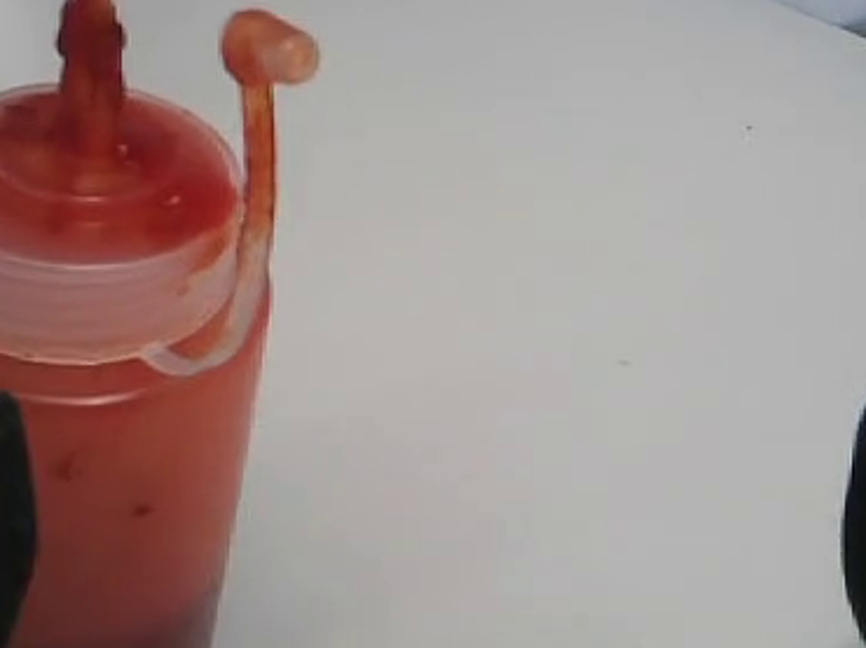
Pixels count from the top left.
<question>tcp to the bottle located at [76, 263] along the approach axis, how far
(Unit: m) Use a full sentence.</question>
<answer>The axial distance from the jaws to the bottle located at [76, 263] is 0.07m.</answer>
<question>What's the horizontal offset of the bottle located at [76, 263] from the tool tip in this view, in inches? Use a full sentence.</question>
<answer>The arm's lateral step to align the jaws with the bottle located at [76, 263] is 2in left.</answer>
